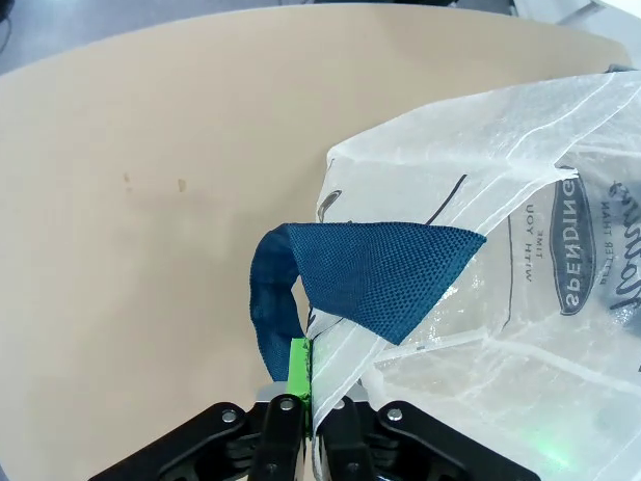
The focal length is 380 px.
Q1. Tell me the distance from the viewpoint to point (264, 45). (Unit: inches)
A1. 14.6 inches

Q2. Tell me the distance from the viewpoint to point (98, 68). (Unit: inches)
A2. 13.0 inches

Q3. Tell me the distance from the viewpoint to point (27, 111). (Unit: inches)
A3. 12.2 inches

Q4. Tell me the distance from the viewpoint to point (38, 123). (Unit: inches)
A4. 12.5 inches

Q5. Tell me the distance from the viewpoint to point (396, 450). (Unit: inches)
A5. 3.6 inches

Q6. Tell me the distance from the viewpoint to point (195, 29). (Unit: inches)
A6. 13.9 inches

